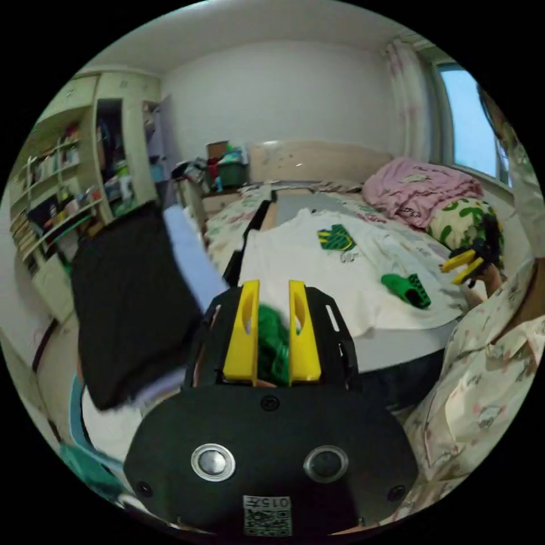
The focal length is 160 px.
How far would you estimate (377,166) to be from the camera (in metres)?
2.335

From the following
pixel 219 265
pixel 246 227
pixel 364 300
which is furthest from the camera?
pixel 246 227

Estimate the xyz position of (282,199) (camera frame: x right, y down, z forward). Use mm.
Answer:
(91, -892, 1684)

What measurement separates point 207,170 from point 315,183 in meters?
2.001

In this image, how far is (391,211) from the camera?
1150mm

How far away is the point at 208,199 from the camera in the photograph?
7.821 ft

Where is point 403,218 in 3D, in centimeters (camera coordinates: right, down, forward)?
(116.7, -54.0, 111.0)

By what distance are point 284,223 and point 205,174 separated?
256.7 centimetres

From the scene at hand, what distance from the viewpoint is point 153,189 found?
7.839 ft

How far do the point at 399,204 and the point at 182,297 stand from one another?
1698 millimetres

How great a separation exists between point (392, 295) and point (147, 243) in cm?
69.8

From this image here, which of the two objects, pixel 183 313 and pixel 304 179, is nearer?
pixel 183 313

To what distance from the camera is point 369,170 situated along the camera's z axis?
7.918 feet

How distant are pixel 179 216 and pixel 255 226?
0.600 meters

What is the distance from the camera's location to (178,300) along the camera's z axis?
0.670ft

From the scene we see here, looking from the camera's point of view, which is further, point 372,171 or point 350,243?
point 372,171

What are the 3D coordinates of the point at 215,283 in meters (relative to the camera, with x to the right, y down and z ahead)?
(-0.109, 0.009, 0.285)

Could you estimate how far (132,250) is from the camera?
0.838 feet

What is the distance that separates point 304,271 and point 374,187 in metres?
1.770

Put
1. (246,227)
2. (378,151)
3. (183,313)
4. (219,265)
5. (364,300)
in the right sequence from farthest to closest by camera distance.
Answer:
(378,151) > (246,227) > (219,265) > (364,300) > (183,313)

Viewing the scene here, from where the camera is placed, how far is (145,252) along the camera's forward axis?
26.0 cm

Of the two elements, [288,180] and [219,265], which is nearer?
[219,265]

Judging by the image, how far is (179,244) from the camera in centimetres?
33.9
